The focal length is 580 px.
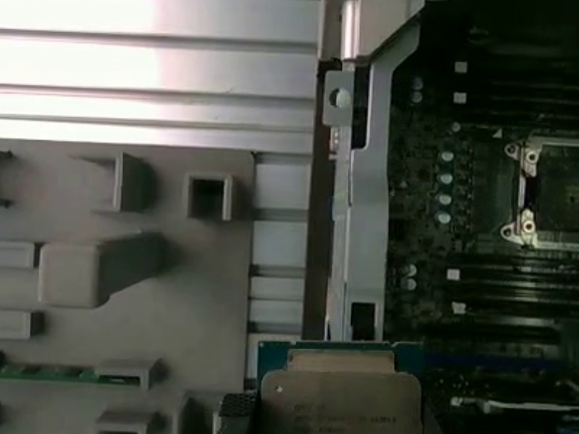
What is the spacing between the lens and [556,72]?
37.6 cm

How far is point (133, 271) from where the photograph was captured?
33.6 centimetres

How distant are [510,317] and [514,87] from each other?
0.15 m

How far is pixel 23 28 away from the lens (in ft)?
1.34

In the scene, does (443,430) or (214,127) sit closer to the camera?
(443,430)

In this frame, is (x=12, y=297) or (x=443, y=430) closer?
(x=443, y=430)

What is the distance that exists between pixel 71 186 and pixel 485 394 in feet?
0.98

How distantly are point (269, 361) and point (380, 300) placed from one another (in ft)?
0.29

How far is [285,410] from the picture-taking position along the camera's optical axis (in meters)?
0.15

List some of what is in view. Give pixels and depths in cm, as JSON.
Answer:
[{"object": "grey tray", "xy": [91, 289], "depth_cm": 26.1}, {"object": "slatted table", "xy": [91, 12], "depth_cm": 40.8}]

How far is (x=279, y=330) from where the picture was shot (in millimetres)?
406

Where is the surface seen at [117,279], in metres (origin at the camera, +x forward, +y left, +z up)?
(0.295, 0.087, -0.031)

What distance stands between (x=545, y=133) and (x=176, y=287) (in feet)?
0.89

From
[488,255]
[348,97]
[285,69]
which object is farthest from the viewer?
[285,69]

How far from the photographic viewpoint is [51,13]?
1.340 ft

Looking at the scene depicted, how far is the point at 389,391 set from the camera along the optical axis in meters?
0.15

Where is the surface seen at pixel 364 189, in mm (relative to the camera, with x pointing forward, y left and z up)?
(239, -31, 12)

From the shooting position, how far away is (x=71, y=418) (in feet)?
1.32
